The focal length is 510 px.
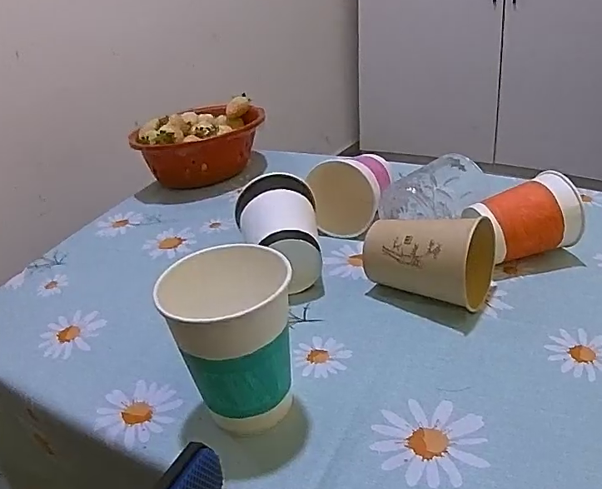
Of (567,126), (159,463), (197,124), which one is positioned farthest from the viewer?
(567,126)

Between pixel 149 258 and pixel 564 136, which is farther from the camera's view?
pixel 564 136

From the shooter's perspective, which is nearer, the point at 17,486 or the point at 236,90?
the point at 17,486

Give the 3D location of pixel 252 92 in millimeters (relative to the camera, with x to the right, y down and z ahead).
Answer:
(-141, -403, 1330)

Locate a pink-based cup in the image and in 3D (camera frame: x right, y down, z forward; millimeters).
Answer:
[345, 192], at (41, -48, 474)

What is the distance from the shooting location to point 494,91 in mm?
1580

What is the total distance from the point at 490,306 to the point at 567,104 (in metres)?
1.413

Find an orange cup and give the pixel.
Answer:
(528, 226)

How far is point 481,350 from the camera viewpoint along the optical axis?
0.325m

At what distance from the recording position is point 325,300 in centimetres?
40.1

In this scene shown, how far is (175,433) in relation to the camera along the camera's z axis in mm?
292

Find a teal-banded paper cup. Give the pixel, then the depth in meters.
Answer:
[236,337], 0.246 meters

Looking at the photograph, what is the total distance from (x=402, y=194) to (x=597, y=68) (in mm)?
1357

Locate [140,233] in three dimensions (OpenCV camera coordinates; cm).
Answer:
(-18.2, -1.5, 55.7)

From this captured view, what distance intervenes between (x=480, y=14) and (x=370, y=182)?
1.339m

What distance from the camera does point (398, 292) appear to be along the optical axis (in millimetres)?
400

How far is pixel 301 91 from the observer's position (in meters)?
1.545

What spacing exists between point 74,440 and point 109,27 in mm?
794

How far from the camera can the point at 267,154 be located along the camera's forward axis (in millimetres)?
746

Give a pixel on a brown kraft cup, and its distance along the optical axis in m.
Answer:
(433,258), 0.347 m

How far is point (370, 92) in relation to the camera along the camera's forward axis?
179.4 cm

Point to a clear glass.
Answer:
[429,187]
